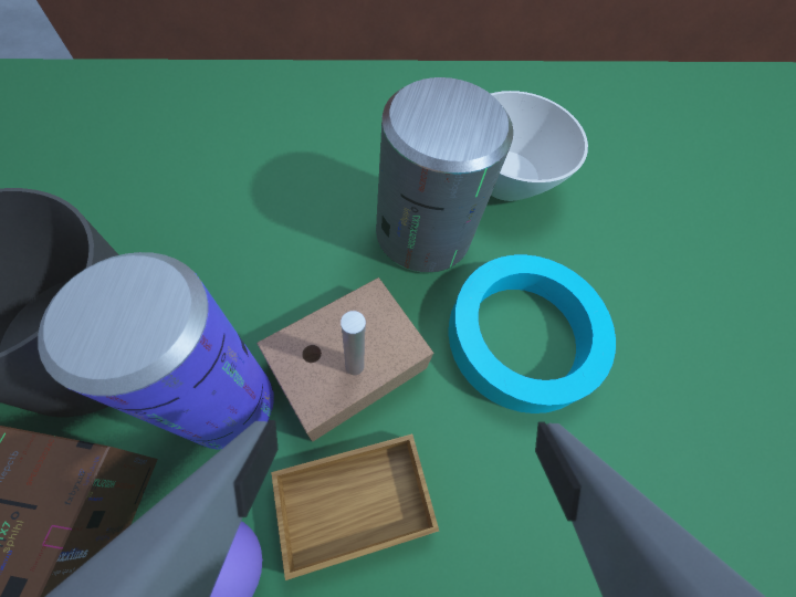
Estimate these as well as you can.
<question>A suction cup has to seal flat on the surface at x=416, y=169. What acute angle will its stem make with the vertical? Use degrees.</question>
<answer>89 degrees</answer>
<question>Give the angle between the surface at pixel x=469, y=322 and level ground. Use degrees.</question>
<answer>0 degrees</answer>
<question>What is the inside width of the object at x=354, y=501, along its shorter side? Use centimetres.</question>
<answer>5cm</answer>
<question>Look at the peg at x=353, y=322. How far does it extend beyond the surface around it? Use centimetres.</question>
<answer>6cm</answer>
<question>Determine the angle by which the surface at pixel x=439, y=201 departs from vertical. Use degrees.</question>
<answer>0 degrees</answer>
